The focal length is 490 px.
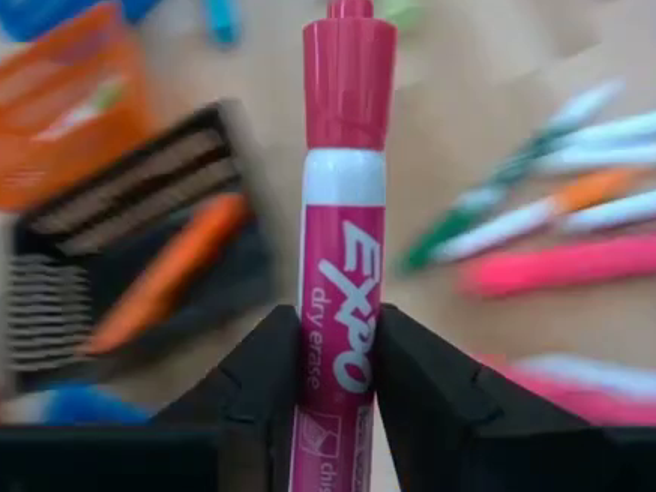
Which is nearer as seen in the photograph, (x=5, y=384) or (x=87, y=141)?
(x=5, y=384)

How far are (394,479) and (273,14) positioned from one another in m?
0.32

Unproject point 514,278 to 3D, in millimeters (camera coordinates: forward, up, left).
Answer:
(218, -14, -81)

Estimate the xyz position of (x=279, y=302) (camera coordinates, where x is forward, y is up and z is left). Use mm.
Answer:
(260, -30, 26)

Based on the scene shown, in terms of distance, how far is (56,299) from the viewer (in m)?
0.28

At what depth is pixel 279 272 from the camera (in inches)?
10.42

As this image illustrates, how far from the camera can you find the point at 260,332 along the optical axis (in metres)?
0.09

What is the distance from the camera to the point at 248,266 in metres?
0.27

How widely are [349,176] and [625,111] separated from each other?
8.67 inches

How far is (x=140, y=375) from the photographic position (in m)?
0.26

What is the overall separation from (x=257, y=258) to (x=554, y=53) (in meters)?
0.20

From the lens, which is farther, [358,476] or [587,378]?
[587,378]

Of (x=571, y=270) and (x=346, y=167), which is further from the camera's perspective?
(x=571, y=270)

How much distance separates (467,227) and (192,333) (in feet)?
0.50

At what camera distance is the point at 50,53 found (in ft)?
1.14

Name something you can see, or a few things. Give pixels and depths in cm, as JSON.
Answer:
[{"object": "orange marker", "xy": [167, 270], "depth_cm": 26.6}, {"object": "pink marker", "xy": [341, 227], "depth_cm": 9.2}]

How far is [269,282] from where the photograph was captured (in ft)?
0.86

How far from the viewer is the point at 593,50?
270 millimetres
